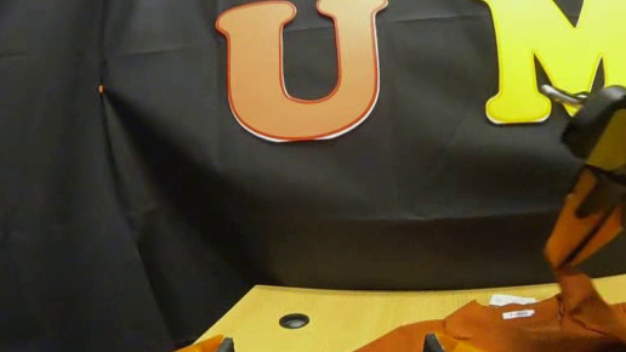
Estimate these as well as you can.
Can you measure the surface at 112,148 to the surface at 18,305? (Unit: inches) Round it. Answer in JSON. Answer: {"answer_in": 17}
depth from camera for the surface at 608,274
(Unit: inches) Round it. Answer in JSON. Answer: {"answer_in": 23}
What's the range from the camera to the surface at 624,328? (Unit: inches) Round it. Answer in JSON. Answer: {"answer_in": 15}
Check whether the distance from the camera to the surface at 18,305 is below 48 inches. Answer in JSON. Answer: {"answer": true}
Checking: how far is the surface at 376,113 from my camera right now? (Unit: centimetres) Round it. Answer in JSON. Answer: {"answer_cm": 64}
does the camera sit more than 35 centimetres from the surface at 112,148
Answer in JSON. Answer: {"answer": true}
